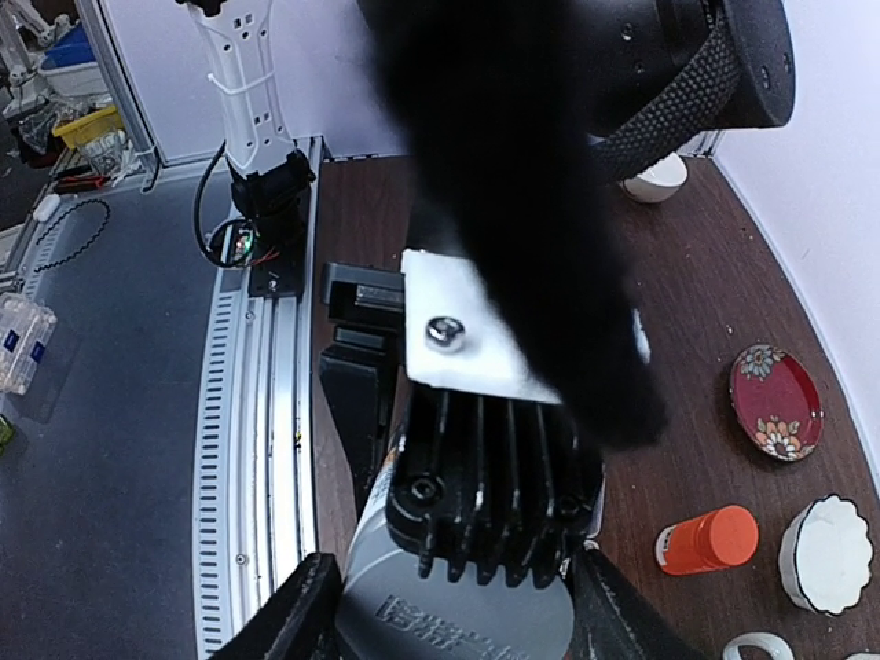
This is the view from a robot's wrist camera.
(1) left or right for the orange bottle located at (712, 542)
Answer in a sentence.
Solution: The side of the gripper that the orange bottle located at (712, 542) is on is the right.
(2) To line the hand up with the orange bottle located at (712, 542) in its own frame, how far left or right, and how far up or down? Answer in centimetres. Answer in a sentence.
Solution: To center the orange bottle located at (712, 542) on the tool axis, the gripper moves 21.1 centimetres right and 19.3 centimetres down.
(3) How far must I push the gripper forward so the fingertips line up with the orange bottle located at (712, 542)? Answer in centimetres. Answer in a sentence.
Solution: The approach depth from the fingertips to the orange bottle located at (712, 542) is about 14.7 centimetres.
